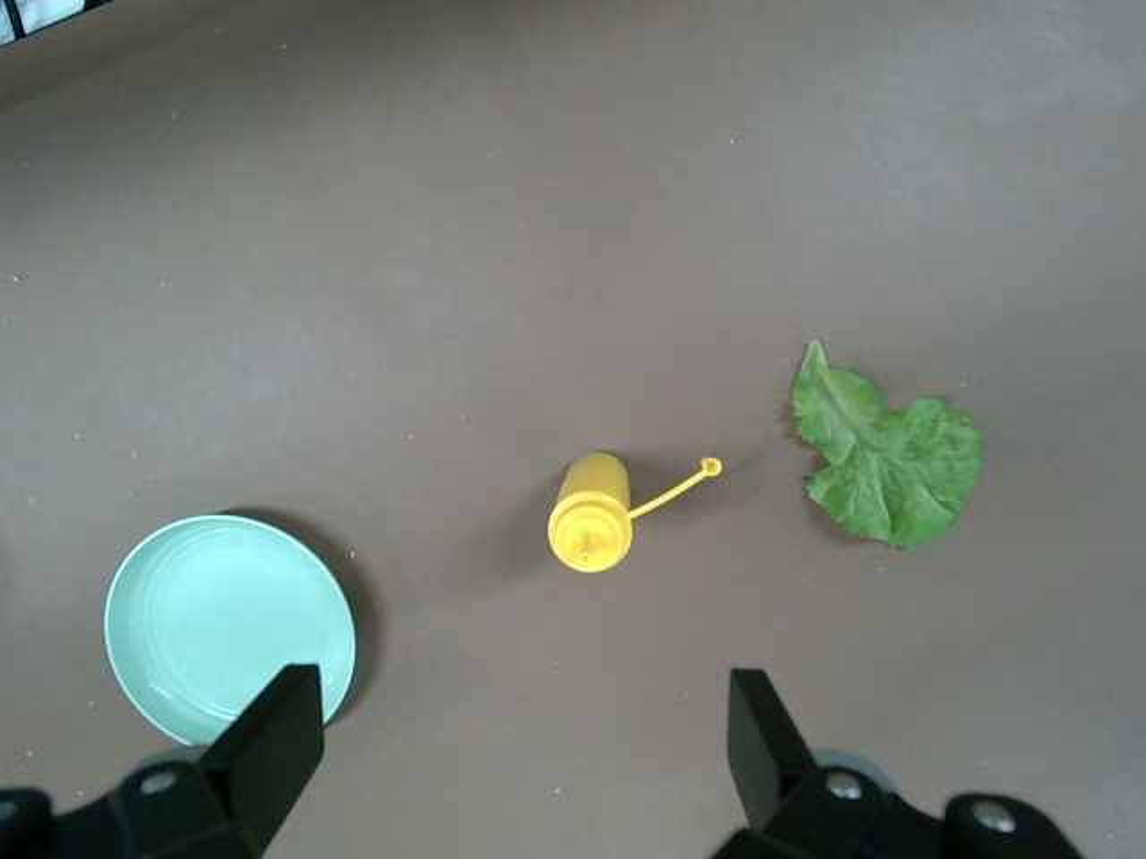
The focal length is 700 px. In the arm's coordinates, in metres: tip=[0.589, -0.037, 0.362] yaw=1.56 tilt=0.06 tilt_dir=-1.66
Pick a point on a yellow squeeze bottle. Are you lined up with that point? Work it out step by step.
Yellow squeeze bottle: at (591, 519)
Where the gripper would land: (580, 486)
Offset right in the image ≈ 0.007 m
Offset up in the image ≈ -0.012 m
Image right, in the arm's axes = (cos(yaw), sin(yaw)) = (cos(1.56), sin(1.56)) = (0.011, 1.000)
Image up, in the arm's axes = (-sin(yaw), cos(yaw)) = (-1.000, 0.011)
Move = offset right × image right + offset up × image up = 0.007 × (0.011, 1.000) + (-0.012) × (-1.000, 0.011) = (0.012, 0.007) m
Goal = tip + move = (0.589, -0.037) + (0.012, 0.007) = (0.601, -0.030) m
Distance to move = √(0.012² + 0.007²) = 0.014 m
Lined up (within 0.02 m)? 0.014 < 0.02, so yes
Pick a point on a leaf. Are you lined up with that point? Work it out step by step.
Leaf: at (897, 478)
Where the gripper would land: (580, 486)
Offset right in the image ≈ 0.228 m
Offset up in the image ≈ -0.016 m
Image right, in the arm's axes = (cos(yaw), sin(yaw)) = (cos(1.56), sin(1.56)) = (0.011, 1.000)
Image up, in the arm's axes = (-sin(yaw), cos(yaw)) = (-1.000, 0.011)
Move = offset right × image right + offset up × image up = 0.228 × (0.011, 1.000) + (-0.016) × (-1.000, 0.011) = (0.019, 0.228) m
Goal = tip + move = (0.589, -0.037) + (0.019, 0.228) = (0.608, 0.191) m
Distance to move = √(0.019² + 0.228²) = 0.229 m
Lined up (within 0.02 m)? 0.229 ≥ 0.02, so no
